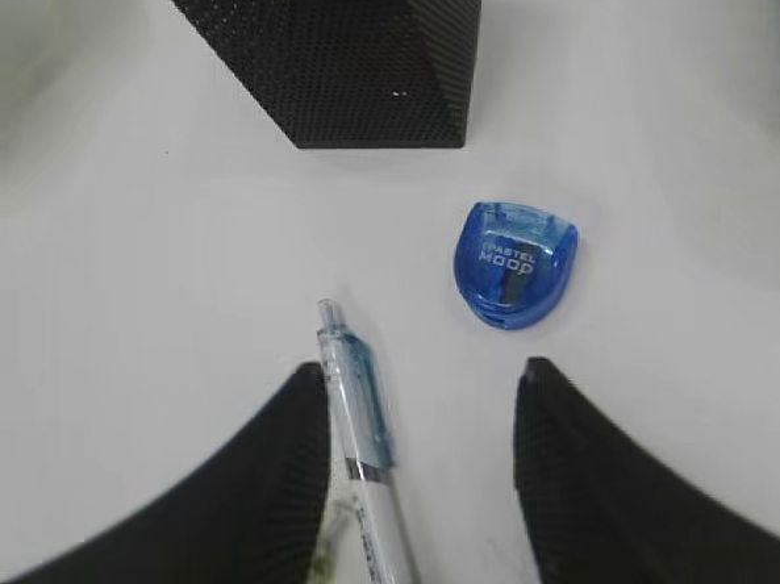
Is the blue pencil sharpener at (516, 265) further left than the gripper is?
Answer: no
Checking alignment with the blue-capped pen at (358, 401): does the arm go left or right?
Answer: left
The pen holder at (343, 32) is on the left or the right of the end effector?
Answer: left
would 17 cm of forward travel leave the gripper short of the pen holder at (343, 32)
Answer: no
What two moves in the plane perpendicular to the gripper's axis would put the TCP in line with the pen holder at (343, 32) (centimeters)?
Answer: 2.0 cm left / 5.1 cm up
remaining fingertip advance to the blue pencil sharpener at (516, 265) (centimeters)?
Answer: 8.6 cm
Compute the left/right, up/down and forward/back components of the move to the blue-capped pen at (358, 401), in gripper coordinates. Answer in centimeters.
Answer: 1.8 cm left / 6.2 cm down / 7.3 cm forward
